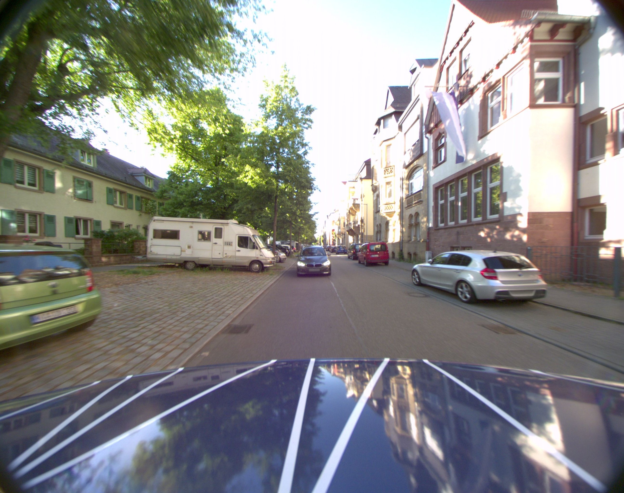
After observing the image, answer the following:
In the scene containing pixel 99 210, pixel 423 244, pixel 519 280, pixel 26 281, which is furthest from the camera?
pixel 99 210

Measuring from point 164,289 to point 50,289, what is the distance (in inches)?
205

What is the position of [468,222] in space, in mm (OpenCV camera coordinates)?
(7738, -1307, 10951)

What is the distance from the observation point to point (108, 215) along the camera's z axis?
17406mm

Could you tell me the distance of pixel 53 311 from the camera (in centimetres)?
305

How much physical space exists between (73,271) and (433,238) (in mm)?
15669

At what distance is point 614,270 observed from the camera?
6.75 meters

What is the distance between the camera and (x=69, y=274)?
341 centimetres

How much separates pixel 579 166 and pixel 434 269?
21.3 feet

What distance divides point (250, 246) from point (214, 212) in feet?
36.0

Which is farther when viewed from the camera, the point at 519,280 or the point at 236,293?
the point at 236,293

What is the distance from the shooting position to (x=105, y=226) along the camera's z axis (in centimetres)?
1721

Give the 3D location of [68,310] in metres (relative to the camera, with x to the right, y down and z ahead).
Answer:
(-3.59, 0.91, 3.22)

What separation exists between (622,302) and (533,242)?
2975mm

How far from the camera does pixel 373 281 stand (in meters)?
10.3

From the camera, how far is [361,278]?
11.0m

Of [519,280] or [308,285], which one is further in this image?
[308,285]

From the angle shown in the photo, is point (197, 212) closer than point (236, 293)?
No

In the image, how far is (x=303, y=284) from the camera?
9.53 metres

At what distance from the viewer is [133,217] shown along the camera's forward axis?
19.8 m

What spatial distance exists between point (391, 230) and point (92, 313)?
69.1 ft

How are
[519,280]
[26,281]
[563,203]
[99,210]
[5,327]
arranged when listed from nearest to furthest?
[5,327], [26,281], [519,280], [563,203], [99,210]

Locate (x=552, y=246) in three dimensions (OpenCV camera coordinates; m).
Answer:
(8.64, -0.07, 7.91)
